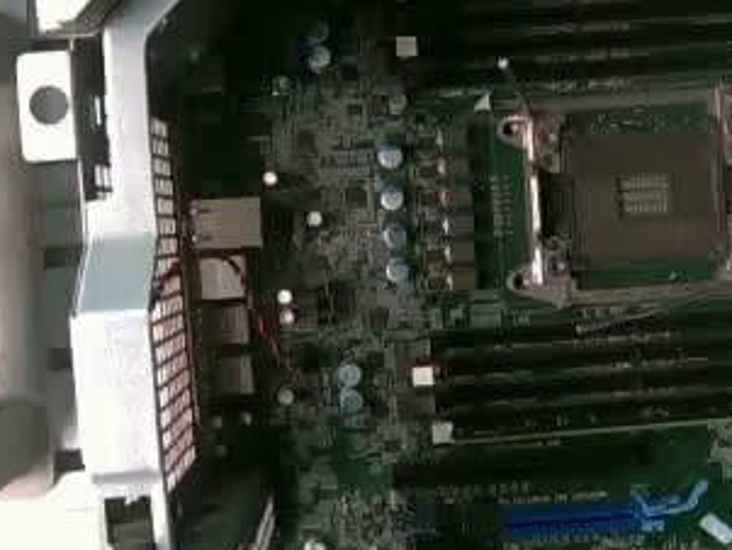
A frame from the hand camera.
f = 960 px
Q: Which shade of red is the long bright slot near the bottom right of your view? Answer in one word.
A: Blue
Q: Can you tell how far the open CPU socket at (628, 195) is from the camera?
A: 13.7 in
Q: Estimate the camera's range to the point at (30, 456).
A: 14.5 in
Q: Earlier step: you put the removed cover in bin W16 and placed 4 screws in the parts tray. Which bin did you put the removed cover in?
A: You put the removed cover in bin W16.
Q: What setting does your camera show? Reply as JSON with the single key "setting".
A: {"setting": "inside of a computer"}
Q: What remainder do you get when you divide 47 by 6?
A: Dividing 47 by 6 leaves a remainder of 5.
Q: how far away is the point at (531, 83) from the camera in this shot
A: 13.7 in
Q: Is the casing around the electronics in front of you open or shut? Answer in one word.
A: Open
